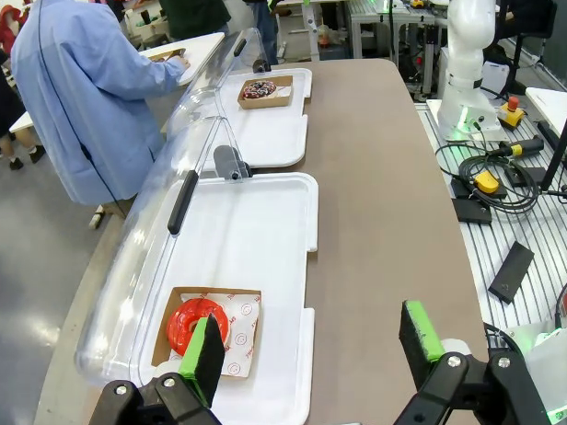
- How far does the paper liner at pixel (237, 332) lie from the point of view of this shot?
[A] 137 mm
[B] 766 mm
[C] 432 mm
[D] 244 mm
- C
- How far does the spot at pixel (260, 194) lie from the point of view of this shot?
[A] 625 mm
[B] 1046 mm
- A
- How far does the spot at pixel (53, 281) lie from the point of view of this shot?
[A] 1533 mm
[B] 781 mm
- A
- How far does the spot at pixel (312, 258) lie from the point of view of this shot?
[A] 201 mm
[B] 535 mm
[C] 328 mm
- B
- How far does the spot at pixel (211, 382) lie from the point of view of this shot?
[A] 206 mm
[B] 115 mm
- B
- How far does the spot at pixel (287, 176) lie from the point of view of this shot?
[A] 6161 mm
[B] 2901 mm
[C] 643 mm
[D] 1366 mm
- C
